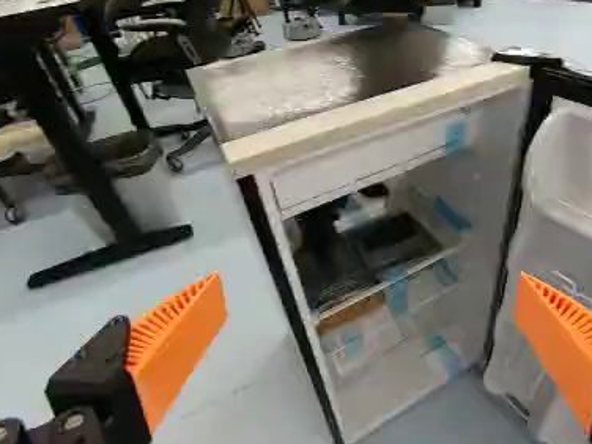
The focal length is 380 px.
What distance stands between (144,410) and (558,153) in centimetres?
54.6

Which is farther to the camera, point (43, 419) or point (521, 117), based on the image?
point (43, 419)

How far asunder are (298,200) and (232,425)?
0.742 metres

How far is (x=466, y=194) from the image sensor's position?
2.281 feet

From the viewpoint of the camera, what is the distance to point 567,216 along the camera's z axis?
467mm

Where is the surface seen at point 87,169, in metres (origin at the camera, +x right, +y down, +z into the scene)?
(-0.632, -0.170, 1.311)

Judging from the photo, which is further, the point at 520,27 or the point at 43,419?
the point at 520,27

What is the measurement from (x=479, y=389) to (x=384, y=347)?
0.883ft

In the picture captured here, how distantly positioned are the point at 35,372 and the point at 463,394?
4.010 feet

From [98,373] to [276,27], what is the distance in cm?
450.6

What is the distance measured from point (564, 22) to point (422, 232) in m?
3.714

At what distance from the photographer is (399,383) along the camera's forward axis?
900mm

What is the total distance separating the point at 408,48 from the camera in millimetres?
600

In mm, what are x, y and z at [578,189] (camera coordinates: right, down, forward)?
(401, -45, 470)

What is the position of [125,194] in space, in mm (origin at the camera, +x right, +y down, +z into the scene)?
(-597, -106, 1497)

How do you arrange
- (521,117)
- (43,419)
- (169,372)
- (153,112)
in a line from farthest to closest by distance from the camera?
(153,112) > (43,419) > (521,117) > (169,372)

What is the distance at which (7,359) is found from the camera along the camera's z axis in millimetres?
1353

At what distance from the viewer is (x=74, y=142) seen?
1.236 m

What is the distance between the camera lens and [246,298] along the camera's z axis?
131.1 centimetres

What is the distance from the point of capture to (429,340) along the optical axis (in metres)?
0.959

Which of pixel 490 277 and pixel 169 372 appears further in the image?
pixel 490 277

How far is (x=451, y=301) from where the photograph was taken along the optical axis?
2.916 feet

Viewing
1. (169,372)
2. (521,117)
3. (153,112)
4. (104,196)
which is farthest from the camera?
(153,112)
